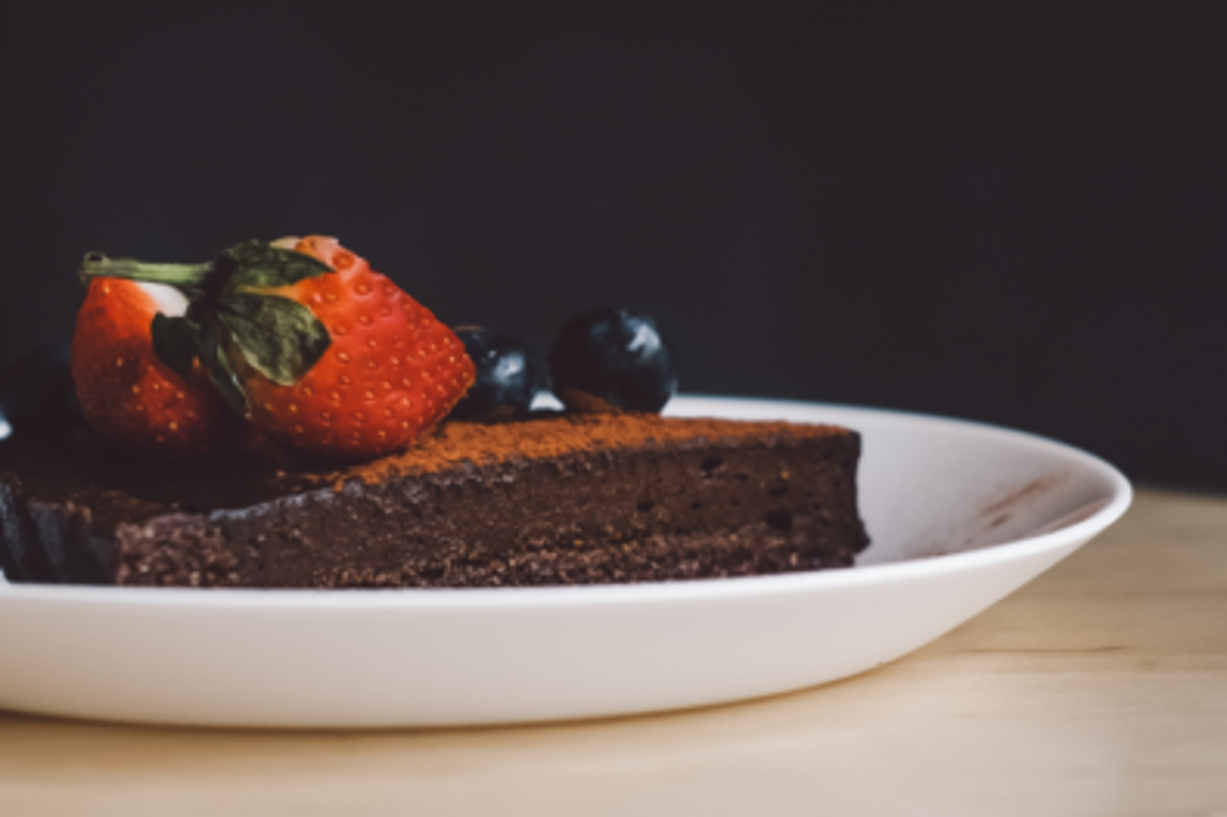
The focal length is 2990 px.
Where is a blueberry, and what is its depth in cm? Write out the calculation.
Pixel: (613, 365)
Edges: (551, 352), (675, 377)
Apparent size = sqrt((675 - 551)^2 + (377 - 352)^2) = 126 px
Real size: about 1.7 cm
Depth = focal length * real size / apparent size = 2990 * 1.7 / 126 = 40.3 cm
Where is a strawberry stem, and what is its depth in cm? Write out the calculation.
Pixel: (141, 271)
Edges: (79, 268), (206, 274)
Apparent size = sqrt((206 - 79)^2 + (274 - 268)^2) = 127 px
Real size: about 1.6 cm
Depth = focal length * real size / apparent size = 2990 * 1.6 / 127 = 37.7 cm
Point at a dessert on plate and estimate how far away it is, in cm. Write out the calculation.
Pixel: (380, 445)
Edges: (1, 414), (852, 483)
Apparent size = sqrt((852 - 1)^2 + (483 - 414)^2) = 854 px
Real size: about 10.4 cm
Depth = focal length * real size / apparent size = 2990 * 10.4 / 854 = 36.4 cm
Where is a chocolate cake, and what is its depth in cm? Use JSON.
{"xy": [442, 507], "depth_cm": 36.4}
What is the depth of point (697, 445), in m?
0.386
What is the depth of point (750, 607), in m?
0.294
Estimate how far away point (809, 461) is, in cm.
39.5
